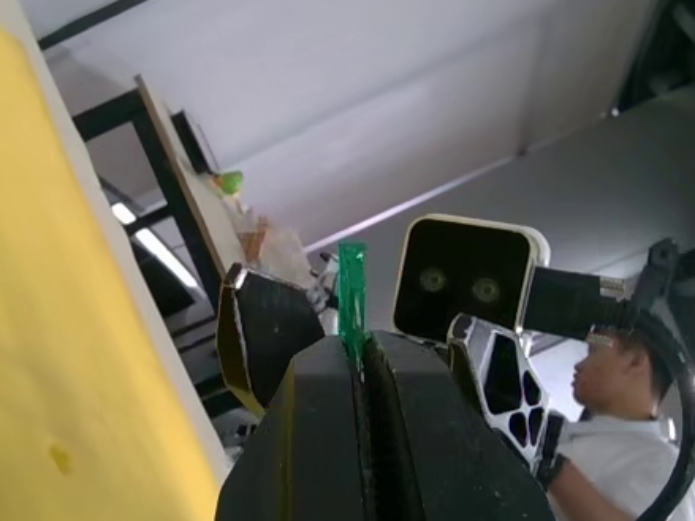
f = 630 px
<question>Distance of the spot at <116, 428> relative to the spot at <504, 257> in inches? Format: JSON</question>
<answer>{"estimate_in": 11.9}</answer>
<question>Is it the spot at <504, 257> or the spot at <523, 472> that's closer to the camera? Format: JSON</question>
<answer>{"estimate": "spot at <523, 472>"}</answer>
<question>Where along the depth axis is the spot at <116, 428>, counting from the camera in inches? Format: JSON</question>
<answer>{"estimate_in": 15.9}</answer>
